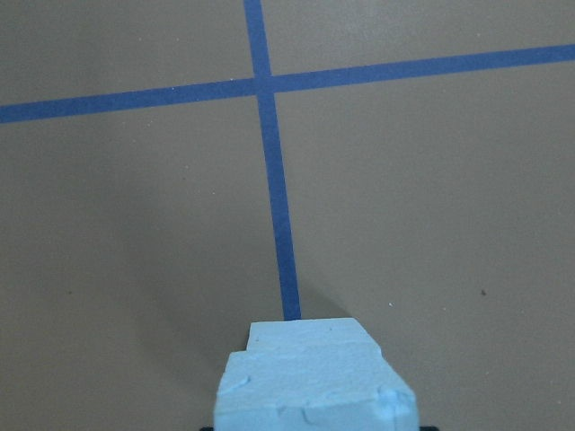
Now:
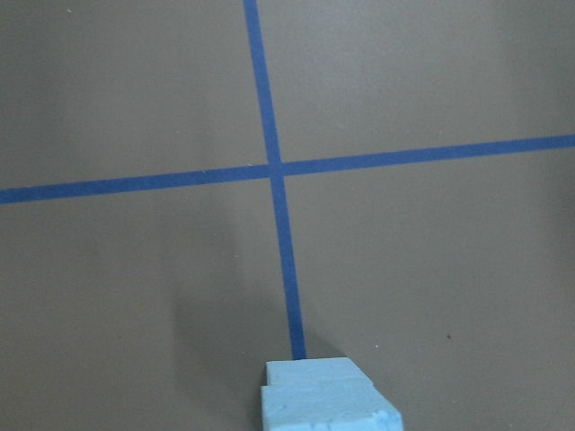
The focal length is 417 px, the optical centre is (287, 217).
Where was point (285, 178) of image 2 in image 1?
[276, 95]
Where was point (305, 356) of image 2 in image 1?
[300, 315]
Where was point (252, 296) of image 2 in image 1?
[236, 243]
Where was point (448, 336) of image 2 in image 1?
[482, 293]
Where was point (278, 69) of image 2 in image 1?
out of view
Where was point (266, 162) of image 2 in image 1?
[252, 75]
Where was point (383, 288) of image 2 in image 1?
[399, 234]
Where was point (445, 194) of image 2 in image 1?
[482, 114]
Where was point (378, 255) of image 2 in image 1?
[394, 192]
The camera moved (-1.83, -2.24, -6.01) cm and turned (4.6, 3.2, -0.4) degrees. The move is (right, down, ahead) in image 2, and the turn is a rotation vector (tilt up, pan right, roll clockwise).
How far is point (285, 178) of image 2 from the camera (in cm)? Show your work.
In image 1: (276, 95)
Lens distortion: small
Without the rotation = (276, 95) rotated by (-4.6, -3.2, 0.4) degrees = (254, 130)
Parallax in y = 130 - 178 = -48 px
Pixels from centre = 130 - 217 = -87 px
Depth = (focal length * move down - pixels from centre * move ahead) / parallax = (417 * (-2.24) - (-87) * (-6.01)) / (-48) = (-934.08 - 522.87) / (-48) = -1456.95 / (-48) = 30.4 cm
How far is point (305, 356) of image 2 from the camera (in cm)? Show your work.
In image 1: (300, 315)
Lens distortion: small
Without the rotation = (300, 315) rotated by (-4.6, -3.2, 0.4) degrees = (276, 351)
Parallax in x = 276 - 305 = -29 px
Pixels from centre = 276 - 287 = -11 px
Depth = (focal length * move right - pixels from centre * move ahead) / parallax = (417 * (-1.83) - (-11) * (-6.01)) / (-29) = (-763.11 - 66.11) / (-29) = -829.22 / (-29) = 28.6 cm
